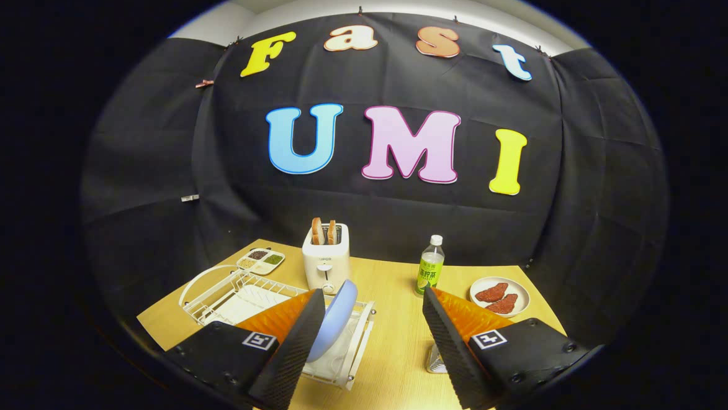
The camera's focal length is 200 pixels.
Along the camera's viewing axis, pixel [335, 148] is 69 cm out.
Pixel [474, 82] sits 56 cm from the camera.
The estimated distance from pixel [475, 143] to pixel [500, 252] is 55 cm.
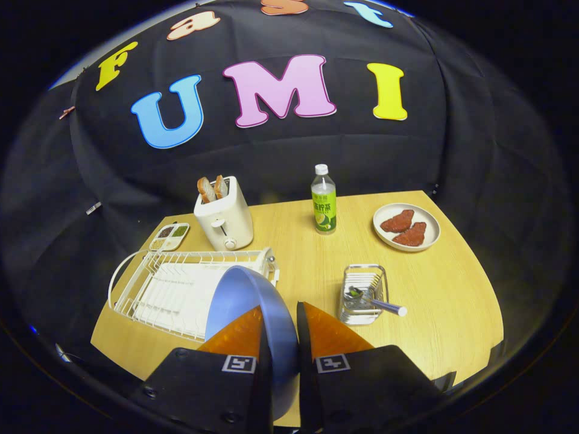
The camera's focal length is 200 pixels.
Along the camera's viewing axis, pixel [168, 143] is 60 cm out.
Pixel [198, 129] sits 58 cm from the camera.
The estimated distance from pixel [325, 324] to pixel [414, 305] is 34 cm.
